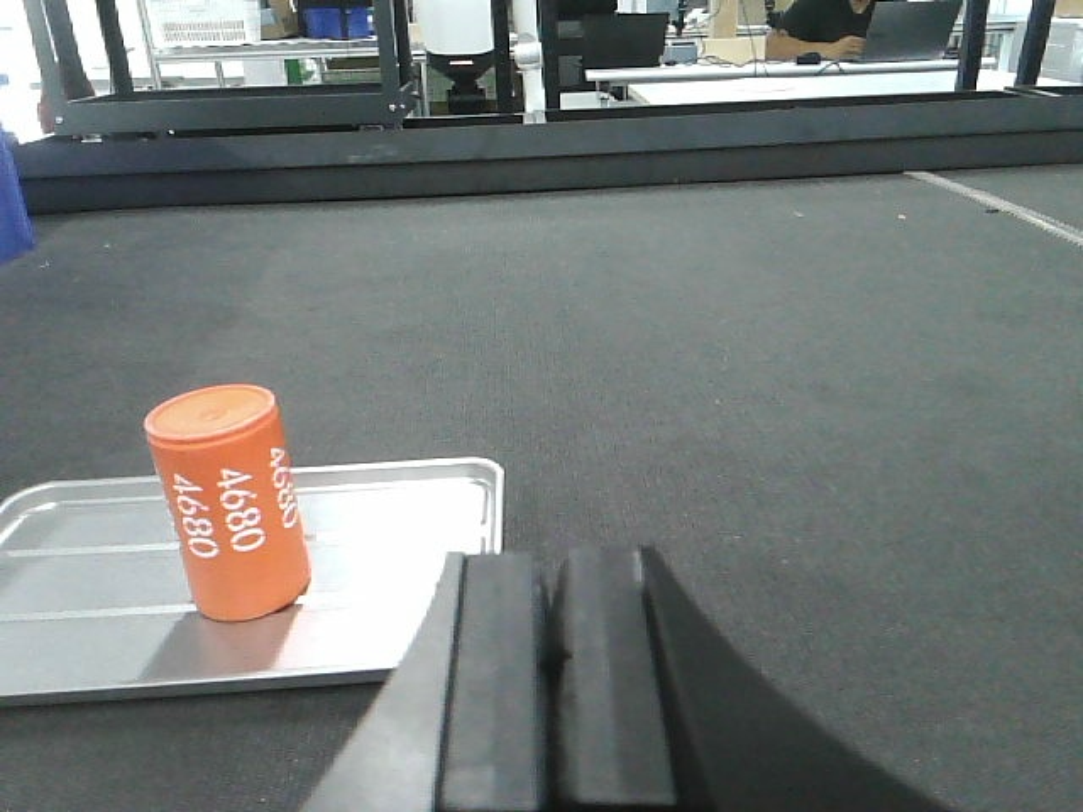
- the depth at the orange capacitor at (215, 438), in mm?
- 304 mm
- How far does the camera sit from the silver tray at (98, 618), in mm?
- 335 mm
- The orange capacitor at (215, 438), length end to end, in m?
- 0.091 m
